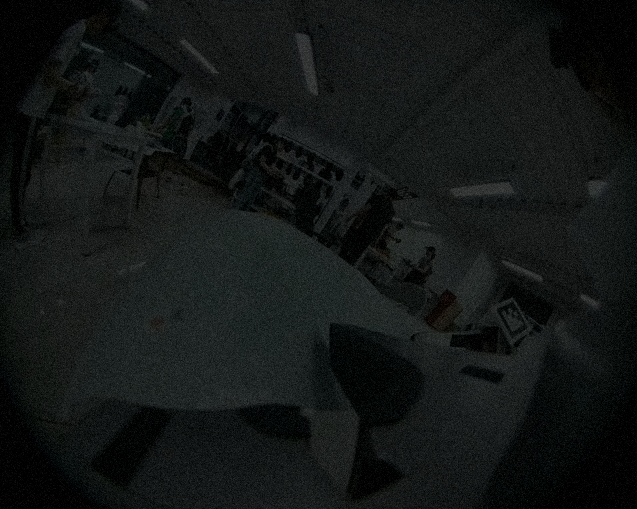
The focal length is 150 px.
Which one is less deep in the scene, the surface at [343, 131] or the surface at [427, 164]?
Should be the surface at [427, 164].
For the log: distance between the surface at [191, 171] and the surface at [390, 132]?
My estimate is 488 centimeters.
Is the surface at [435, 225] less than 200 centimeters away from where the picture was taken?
nope
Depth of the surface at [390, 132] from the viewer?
Roughly 229 centimeters from the viewpoint.
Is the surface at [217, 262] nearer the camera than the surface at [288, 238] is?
yep
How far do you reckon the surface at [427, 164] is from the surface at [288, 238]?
Just about 354 centimeters.
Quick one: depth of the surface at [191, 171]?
Somewhere near 302 centimeters.
